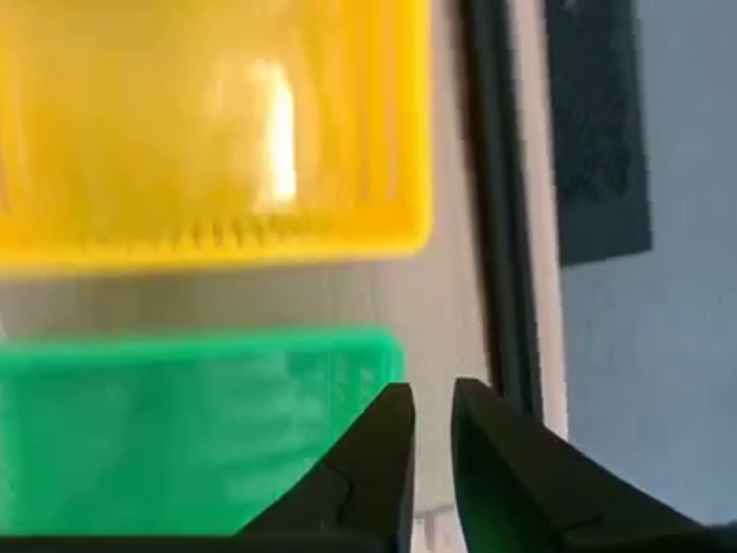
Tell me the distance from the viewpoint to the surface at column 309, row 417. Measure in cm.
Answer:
Its depth is about 27cm.
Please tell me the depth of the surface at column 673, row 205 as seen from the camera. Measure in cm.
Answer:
Its depth is about 136cm.
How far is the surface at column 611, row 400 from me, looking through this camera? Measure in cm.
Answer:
Maybe 136cm.
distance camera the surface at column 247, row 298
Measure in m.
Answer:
0.30m, roughly.
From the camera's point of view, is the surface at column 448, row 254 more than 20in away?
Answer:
No
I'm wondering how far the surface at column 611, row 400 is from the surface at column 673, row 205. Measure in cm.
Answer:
Best guess: 46cm.
